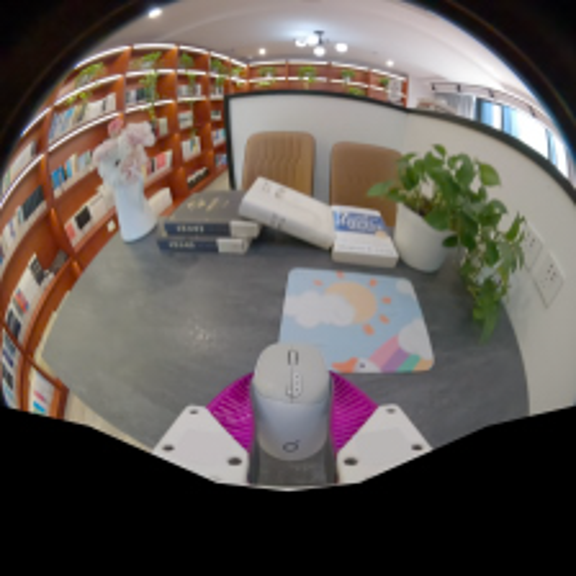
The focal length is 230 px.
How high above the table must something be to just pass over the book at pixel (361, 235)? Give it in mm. 31 millimetres.
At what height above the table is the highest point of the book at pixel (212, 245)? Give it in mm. 30 millimetres.
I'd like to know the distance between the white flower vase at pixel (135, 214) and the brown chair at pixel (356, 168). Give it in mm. 914 millimetres.
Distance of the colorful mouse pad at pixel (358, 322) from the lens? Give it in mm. 351 millimetres.
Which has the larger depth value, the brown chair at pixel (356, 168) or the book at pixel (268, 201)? The brown chair.
